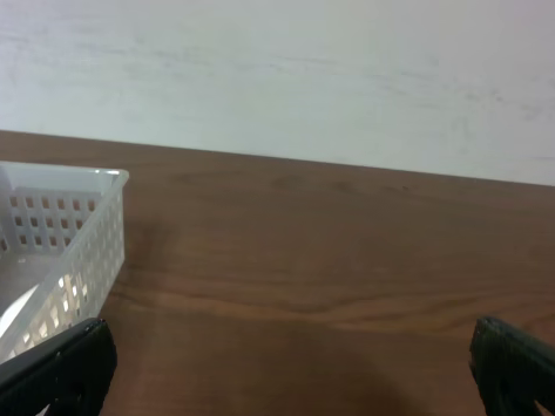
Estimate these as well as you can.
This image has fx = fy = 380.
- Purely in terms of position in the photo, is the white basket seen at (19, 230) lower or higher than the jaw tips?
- higher
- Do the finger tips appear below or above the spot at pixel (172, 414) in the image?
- above
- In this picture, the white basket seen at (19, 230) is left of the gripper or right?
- left
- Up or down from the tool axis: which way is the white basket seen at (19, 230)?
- down
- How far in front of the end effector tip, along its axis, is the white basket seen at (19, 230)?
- 0.232 meters
